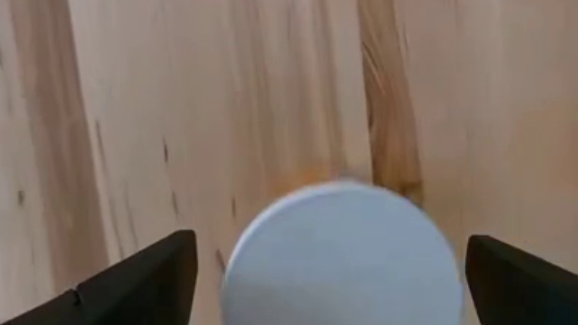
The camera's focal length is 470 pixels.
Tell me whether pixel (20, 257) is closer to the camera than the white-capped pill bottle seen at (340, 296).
nope
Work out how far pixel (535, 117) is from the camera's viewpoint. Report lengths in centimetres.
15 centimetres
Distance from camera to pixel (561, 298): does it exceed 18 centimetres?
nope
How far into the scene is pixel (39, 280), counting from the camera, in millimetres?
151 millimetres
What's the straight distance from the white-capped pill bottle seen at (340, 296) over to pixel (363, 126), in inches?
3 inches
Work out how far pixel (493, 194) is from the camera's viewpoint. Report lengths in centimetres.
15 centimetres
